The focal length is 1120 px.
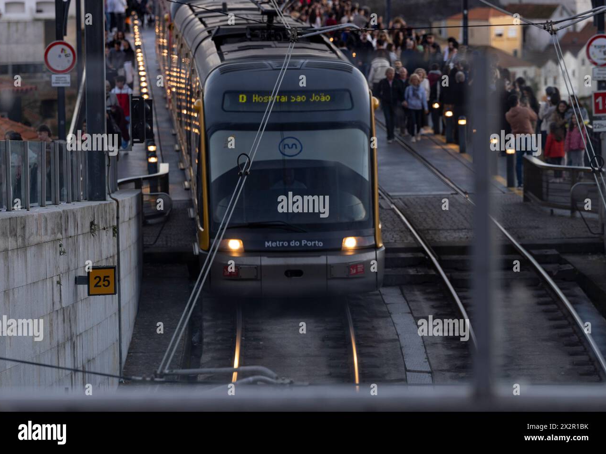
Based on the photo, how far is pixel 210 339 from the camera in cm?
1319

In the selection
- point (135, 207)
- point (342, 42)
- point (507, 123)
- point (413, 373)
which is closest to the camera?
point (413, 373)

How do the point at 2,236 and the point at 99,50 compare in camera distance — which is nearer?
the point at 2,236

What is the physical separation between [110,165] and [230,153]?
1.46m

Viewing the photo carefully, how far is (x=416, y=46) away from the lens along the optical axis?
3086 centimetres

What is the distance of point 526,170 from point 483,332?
1757cm

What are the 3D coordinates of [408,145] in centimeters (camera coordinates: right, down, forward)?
(245, -190, 2595)

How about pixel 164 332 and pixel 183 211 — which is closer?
pixel 164 332

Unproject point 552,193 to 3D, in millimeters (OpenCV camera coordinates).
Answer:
(4197, -573, 18905)

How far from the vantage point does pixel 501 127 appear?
66.0 ft

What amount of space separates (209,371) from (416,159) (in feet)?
68.8

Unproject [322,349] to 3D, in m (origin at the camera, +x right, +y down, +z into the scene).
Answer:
(0.22, 1.39, 12.72)

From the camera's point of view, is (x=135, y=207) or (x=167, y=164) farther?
(x=167, y=164)

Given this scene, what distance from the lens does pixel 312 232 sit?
1301 cm

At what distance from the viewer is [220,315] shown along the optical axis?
14242 millimetres

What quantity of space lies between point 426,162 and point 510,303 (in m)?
9.65

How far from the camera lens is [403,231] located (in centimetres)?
1752

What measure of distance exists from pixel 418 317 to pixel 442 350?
1242 mm

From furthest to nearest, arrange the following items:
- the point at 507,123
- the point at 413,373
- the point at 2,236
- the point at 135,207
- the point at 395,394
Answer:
the point at 507,123
the point at 135,207
the point at 413,373
the point at 2,236
the point at 395,394

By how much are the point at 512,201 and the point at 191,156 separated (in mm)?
6908

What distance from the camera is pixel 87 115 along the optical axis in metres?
12.4

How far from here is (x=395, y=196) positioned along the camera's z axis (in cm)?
2041

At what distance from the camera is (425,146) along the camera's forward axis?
85.1 feet
